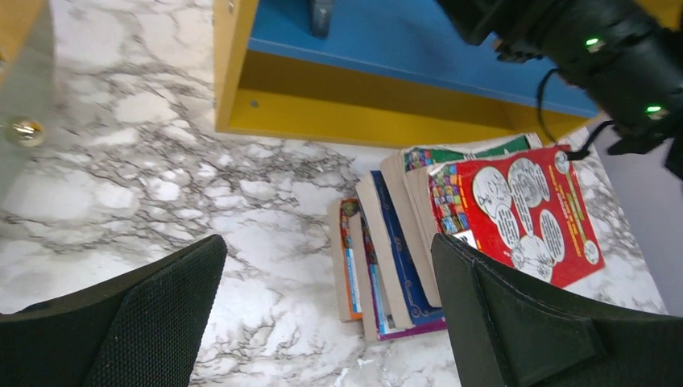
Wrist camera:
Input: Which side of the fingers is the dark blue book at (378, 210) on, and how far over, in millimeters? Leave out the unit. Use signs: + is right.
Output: 39
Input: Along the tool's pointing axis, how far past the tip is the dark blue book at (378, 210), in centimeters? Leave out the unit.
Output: 11.8
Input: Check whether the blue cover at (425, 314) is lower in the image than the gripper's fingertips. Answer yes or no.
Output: yes
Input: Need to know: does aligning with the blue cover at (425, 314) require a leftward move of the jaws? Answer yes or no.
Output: no
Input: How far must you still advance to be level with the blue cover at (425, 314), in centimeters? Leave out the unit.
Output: 3.4
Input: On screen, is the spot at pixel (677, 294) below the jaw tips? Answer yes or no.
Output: yes
